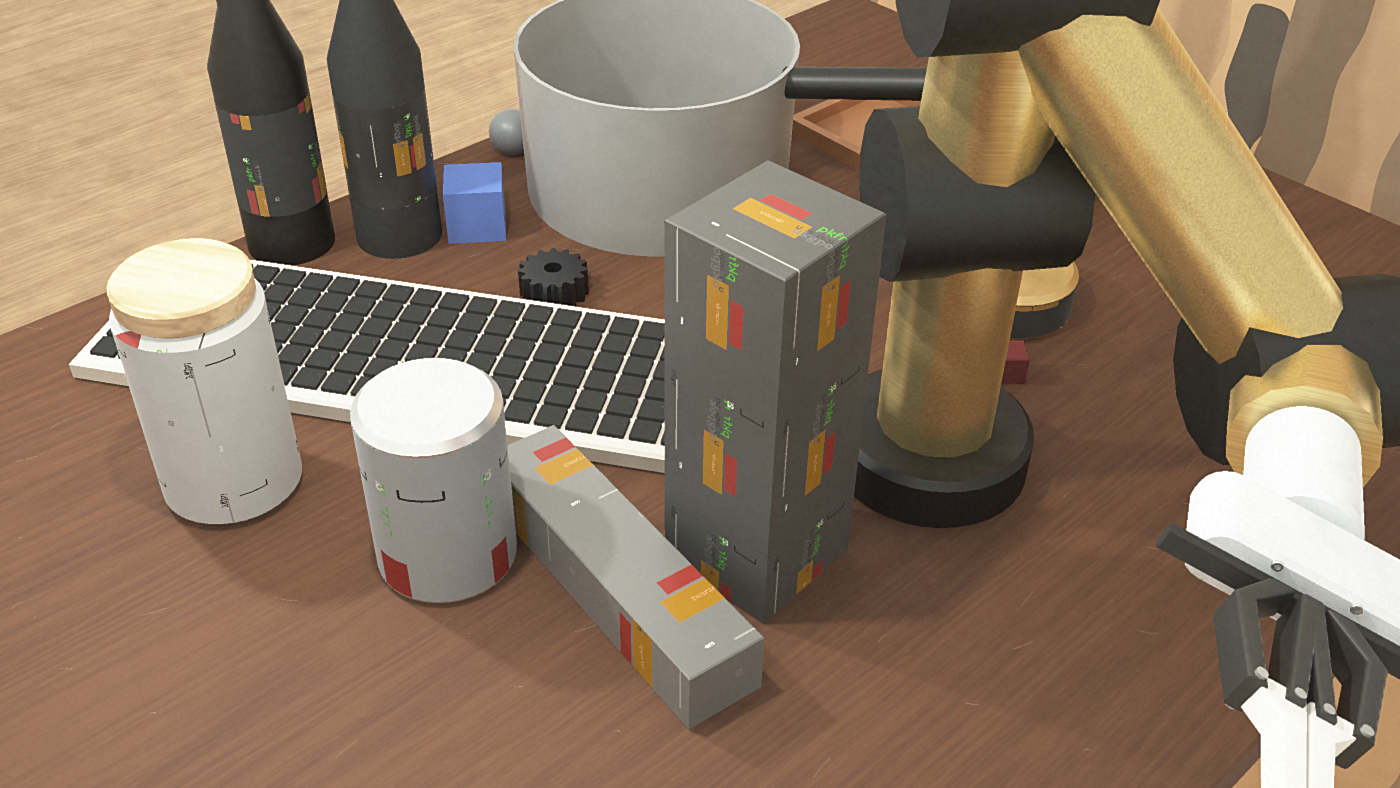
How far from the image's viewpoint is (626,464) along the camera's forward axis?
813 mm

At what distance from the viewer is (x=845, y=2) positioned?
51.79 inches

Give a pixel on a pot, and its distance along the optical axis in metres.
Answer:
(663, 152), 0.930 metres

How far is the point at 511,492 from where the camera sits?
73.4 centimetres

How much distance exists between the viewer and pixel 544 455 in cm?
76.7

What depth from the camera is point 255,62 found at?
2.881 ft

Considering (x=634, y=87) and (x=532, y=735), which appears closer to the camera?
(x=532, y=735)

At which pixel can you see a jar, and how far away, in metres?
(205,379), 0.707 metres

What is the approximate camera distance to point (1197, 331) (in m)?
0.672

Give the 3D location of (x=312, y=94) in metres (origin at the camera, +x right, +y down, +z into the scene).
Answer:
(-0.738, -0.570, 2.683)

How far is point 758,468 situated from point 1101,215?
0.486 m

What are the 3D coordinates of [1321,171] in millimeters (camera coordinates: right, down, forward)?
(485, -174, 1100)

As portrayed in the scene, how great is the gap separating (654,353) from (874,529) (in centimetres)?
18.4

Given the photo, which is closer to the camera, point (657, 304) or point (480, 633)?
point (480, 633)

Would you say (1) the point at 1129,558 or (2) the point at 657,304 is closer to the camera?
(1) the point at 1129,558

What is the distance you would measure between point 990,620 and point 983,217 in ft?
0.694

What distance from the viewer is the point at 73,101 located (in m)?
2.648

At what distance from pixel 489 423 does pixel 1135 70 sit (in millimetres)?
335

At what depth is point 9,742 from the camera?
2.175 feet
